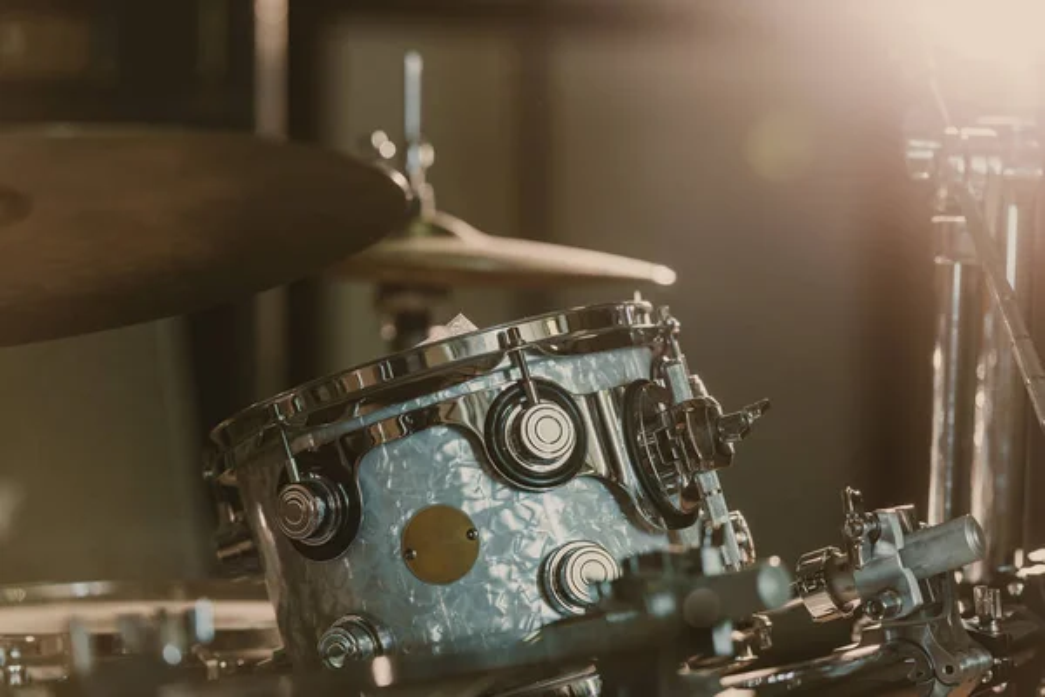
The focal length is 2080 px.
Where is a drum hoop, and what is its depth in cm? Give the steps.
Location: (420, 368)
Edge pixels: (211, 431), (650, 305)
Span in pixels = √((650 - 211)² + (431 - 305)²) = 457 px
True span ≈ 25.8 cm
Depth = focal length · true span / span in pixels = 2080 · 25.8 / 457 = 117.4 cm
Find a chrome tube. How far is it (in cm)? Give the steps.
Location: (1002, 366)
Edge pixels: (995, 568), (1009, 171)
Span in pixels = √((1009 - 995)² + (568 - 171)²) = 397 px
True span ≈ 25.1 cm
Depth = focal length · true span / span in pixels = 2080 · 25.1 / 397 = 131.5 cm
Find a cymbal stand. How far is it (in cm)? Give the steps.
Location: (417, 162)
Edge pixels: (406, 347), (413, 51)
Span in pixels = √((413 - 406)² + (347 - 51)²) = 296 px
True span ≈ 27.6 cm
Depth = focal length · true span / span in pixels = 2080 · 27.6 / 296 = 193.9 cm
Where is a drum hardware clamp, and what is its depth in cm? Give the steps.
Location: (883, 561)
Edge pixels: (796, 589), (981, 530)
Span in pixels = √((981 - 796)² + (589 - 530)²) = 194 px
True span ≈ 10.5 cm
Depth = focal length · true span / span in pixels = 2080 · 10.5 / 194 = 112.6 cm
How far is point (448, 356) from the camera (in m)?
1.16
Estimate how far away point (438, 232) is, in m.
1.77
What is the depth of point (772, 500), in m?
2.27
